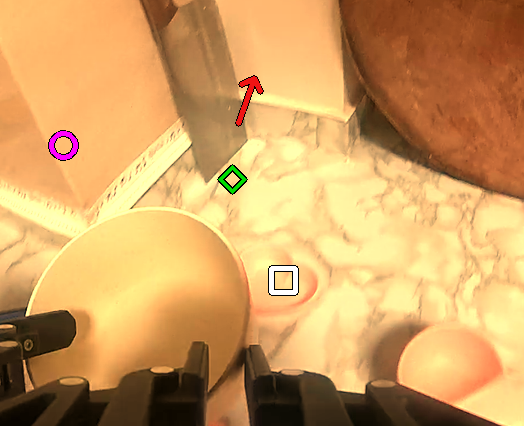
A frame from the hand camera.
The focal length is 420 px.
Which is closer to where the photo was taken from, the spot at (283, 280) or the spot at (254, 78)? Of the spot at (283, 280) and the spot at (254, 78), the shallower in depth is the spot at (283, 280).
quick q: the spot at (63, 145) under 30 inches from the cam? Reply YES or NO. YES
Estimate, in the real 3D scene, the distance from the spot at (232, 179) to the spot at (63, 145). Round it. Going straight from the spot at (232, 179) to the spot at (63, 145) covers 8 inches.
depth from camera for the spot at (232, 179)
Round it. The z-distance from the camera to the spot at (232, 179) is 19 inches.
